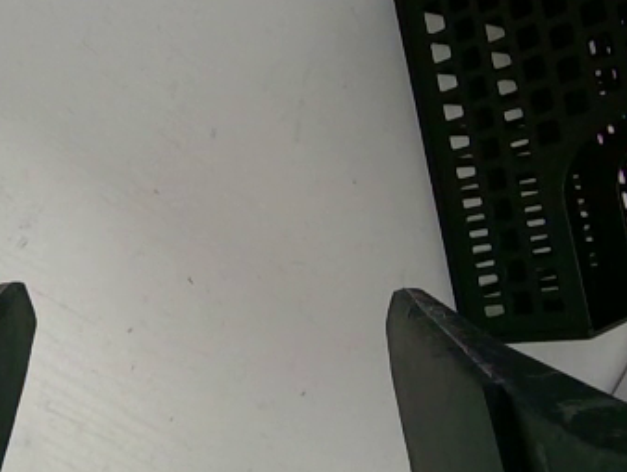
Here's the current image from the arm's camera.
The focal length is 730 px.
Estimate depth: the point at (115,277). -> 0.329 meters
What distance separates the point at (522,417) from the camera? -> 0.085 meters
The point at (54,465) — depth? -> 0.294 meters
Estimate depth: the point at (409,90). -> 0.521 meters
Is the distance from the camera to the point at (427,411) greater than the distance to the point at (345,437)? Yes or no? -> no
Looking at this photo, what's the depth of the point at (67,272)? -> 0.311 meters
